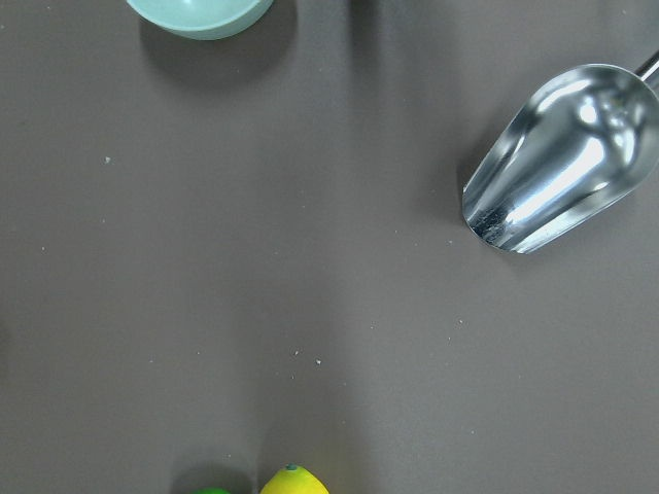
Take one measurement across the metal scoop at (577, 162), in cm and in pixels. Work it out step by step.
Physical size: about 9.9 cm
Edges: (535, 93), (605, 207)
Size in pixels = sqrt((605 - 535)^2 + (207 - 93)^2) = 134 px
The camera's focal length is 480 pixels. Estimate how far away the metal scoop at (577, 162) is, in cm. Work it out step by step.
Depth = focal length * physical size / size in pixels = 480 * 9.9 / 134 = 35.5 cm
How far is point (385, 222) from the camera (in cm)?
38.8
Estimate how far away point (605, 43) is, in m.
0.378
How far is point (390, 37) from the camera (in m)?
0.392
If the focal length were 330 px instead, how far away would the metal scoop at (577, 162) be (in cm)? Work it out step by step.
Depth = focal length * physical size / size in pixels = 330 * 9.9 / 134 = 24.4 cm
